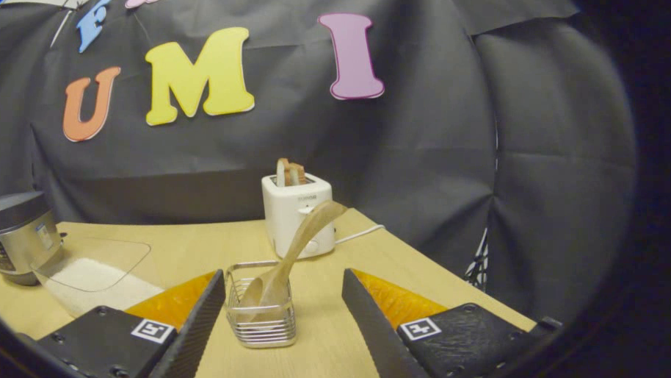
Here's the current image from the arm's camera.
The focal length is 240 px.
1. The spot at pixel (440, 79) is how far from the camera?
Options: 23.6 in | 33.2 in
23.6 in
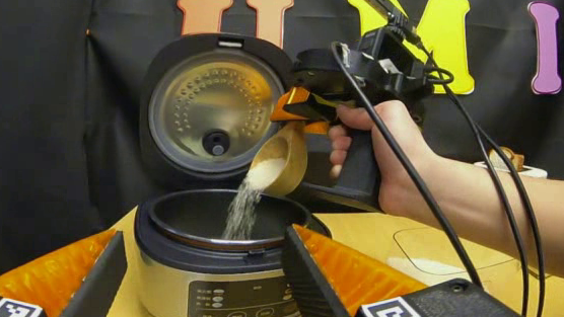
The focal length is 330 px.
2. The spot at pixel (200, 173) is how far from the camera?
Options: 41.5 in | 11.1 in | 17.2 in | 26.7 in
17.2 in
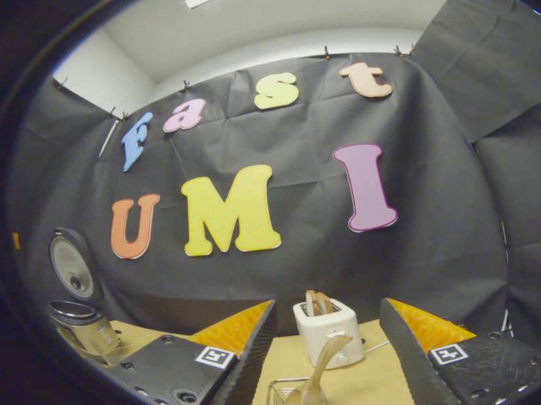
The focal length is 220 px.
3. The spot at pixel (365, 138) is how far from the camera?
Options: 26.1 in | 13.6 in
26.1 in
